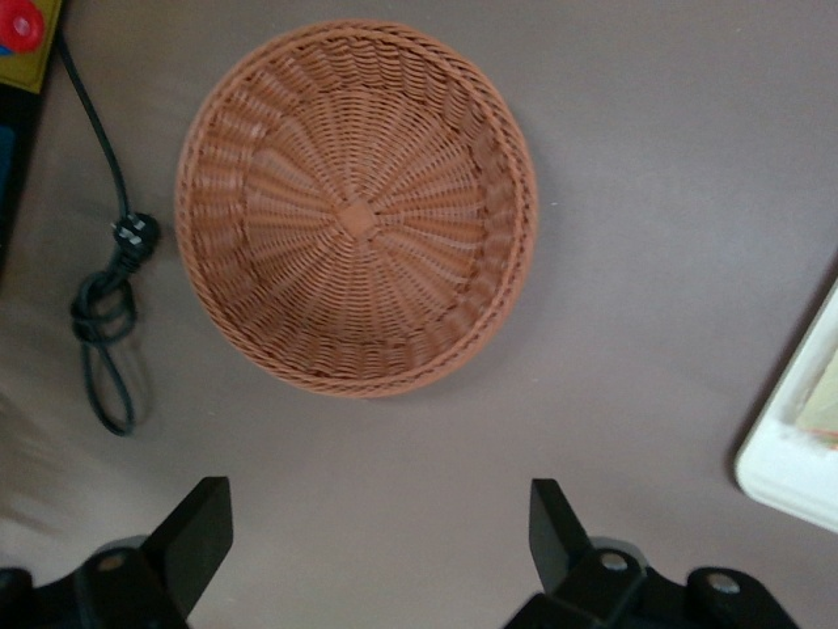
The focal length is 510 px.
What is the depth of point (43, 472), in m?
0.54
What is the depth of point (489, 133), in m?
0.38
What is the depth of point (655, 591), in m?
0.10
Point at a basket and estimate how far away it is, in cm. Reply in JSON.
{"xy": [356, 182], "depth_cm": 43.1}
